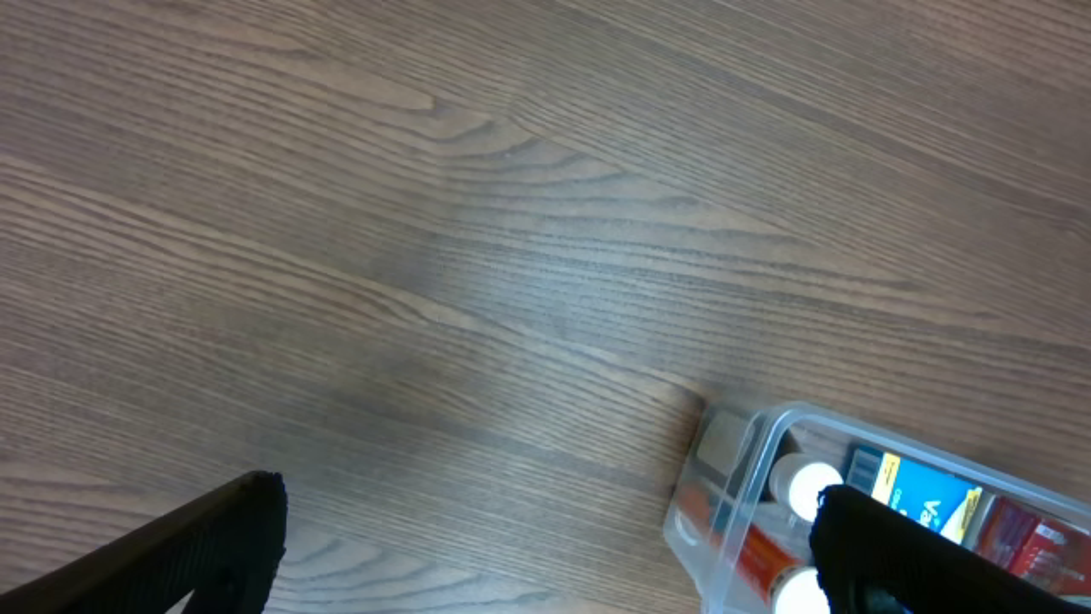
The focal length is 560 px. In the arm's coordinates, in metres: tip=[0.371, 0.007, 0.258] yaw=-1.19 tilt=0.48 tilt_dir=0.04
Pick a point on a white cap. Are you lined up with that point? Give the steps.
White cap: at (802, 476)
Where the gripper would land: (475, 359)
Offset right in the image ≈ 0.153 m
Offset up in the image ≈ -0.047 m
Image right, in the arm's axes = (cos(yaw), sin(yaw)) = (cos(-1.19), sin(-1.19)) = (0.372, -0.928)
Image up, in the arm's axes = (-sin(yaw), cos(yaw)) = (0.928, 0.372)
Move = offset right * image right + offset up * image up = 0.153 * (0.372, -0.928) + (-0.047) * (0.928, 0.372) = (0.013, -0.159) m
New position = tip + move = (0.371, 0.007) + (0.013, -0.159) = (0.384, -0.152) m
Distance to move = sqrt(0.013^2 + (-0.159)^2) = 0.160 m
Lined up (within 0.02 m)? 0.160 >= 0.02, so no
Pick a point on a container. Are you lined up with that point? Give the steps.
Container: at (975, 514)
Where the gripper would land: (475, 359)
Offset right in the image ≈ 0.338 m
Offset up in the image ≈ -0.104 m
Image right, in the arm's axes = (cos(yaw), sin(yaw)) = (cos(-1.19), sin(-1.19)) = (0.372, -0.928)
Image up, in the arm's axes = (-sin(yaw), cos(yaw)) = (0.928, 0.372)
Move = offset right * image right + offset up * image up = 0.338 * (0.372, -0.928) + (-0.104) * (0.928, 0.372) = (0.029, -0.352) m
New position = tip + move = (0.371, 0.007) + (0.029, -0.352) = (0.400, -0.345) m
Distance to move = sqrt(0.029^2 + (-0.352)^2) = 0.353 m
Lined up (within 0.02 m)? 0.353 >= 0.02, so no
